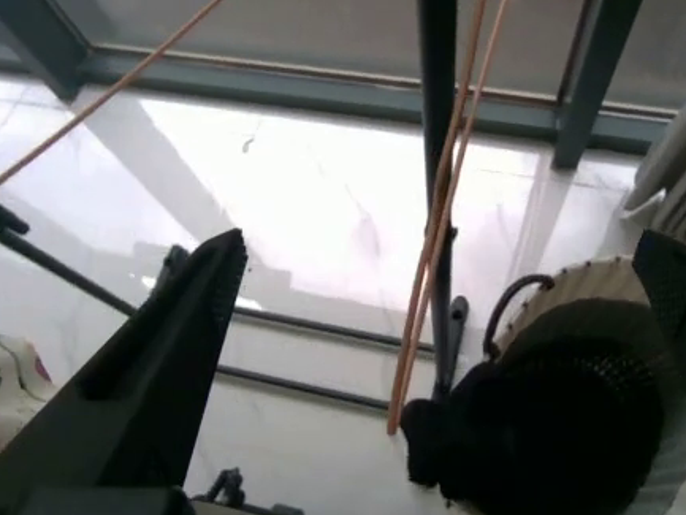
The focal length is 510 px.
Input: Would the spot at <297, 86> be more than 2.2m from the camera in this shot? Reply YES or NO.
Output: NO
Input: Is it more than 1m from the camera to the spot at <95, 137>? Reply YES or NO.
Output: YES
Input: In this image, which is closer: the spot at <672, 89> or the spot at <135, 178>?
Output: the spot at <672, 89>
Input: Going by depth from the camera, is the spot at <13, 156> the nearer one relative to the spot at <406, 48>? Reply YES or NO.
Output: NO
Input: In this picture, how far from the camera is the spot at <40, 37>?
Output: 1.54m
